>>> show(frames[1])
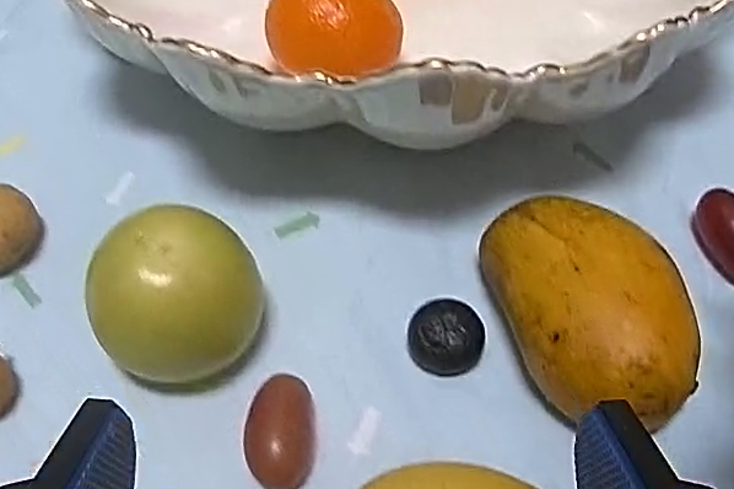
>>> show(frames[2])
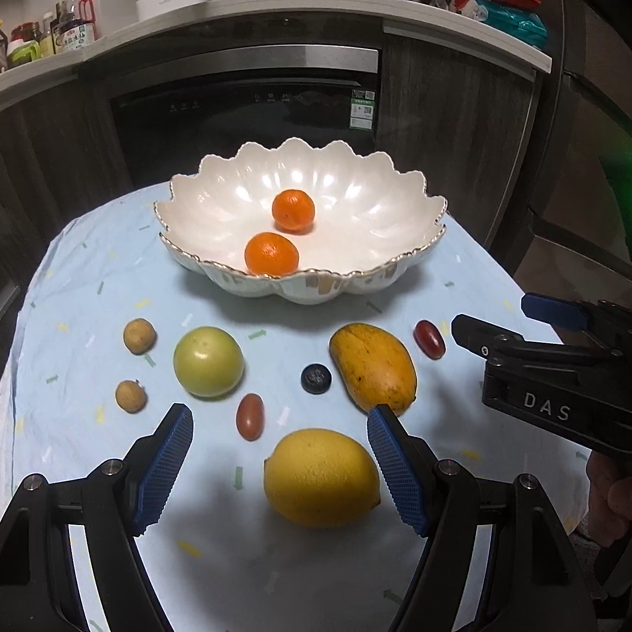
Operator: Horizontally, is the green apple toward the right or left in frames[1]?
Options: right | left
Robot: left
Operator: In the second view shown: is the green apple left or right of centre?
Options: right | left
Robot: left
